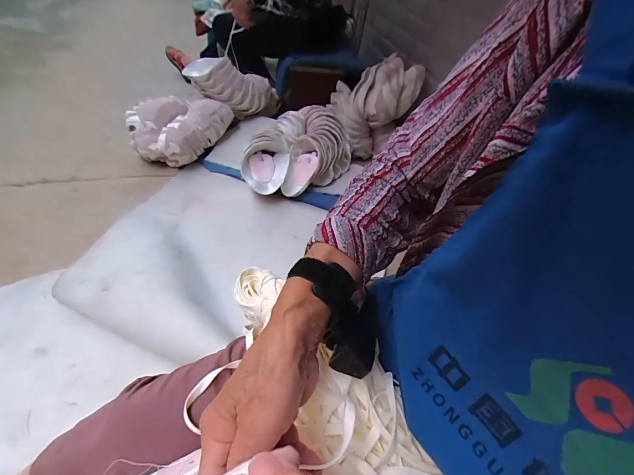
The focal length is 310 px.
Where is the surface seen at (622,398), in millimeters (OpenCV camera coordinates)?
(154, 81, 158)

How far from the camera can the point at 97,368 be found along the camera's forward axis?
0.667 metres

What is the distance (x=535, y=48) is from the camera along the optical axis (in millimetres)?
182

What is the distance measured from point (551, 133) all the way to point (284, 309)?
0.635 ft

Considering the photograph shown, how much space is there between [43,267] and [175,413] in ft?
3.022

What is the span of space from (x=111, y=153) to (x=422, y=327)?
1.455 metres

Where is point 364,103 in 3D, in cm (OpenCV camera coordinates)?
(18.7, -52.1, 122.4)

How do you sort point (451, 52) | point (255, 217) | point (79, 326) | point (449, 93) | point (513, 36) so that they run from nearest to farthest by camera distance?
point (513, 36) < point (449, 93) < point (79, 326) < point (255, 217) < point (451, 52)

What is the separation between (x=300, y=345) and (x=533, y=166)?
0.179 m

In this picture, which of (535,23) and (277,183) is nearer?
(535,23)

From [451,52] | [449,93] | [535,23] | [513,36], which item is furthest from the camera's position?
[451,52]

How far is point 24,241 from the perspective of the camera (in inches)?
35.87

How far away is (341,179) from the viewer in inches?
46.29

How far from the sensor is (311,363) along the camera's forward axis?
0.226 meters

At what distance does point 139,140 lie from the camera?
1147mm

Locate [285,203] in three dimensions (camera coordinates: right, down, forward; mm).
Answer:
(-107, -117, 1075)

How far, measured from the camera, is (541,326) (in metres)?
0.188

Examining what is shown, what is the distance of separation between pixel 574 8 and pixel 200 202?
1.064 m

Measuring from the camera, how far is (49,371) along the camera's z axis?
2.143 ft

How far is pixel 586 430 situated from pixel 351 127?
1205 mm

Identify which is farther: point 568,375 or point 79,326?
point 79,326

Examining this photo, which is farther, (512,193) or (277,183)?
(277,183)

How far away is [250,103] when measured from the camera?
54.30 inches
